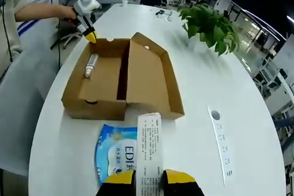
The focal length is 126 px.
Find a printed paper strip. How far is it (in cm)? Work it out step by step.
Location: (149, 154)
Edges: (136, 166), (163, 166)
Span in pixels = 163 - 136 = 27 px
True span ~ 2.6 cm
Distance from the camera = focal length * true span / span in pixels = 126 * 2.6 / 27 = 12.1 cm
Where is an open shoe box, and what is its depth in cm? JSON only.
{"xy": [119, 77], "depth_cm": 40.6}
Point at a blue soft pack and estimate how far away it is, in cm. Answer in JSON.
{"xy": [118, 160], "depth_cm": 24.8}
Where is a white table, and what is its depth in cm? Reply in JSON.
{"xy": [197, 124], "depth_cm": 37.7}
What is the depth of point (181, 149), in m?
0.33
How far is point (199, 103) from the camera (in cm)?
42.5
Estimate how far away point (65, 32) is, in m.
1.62
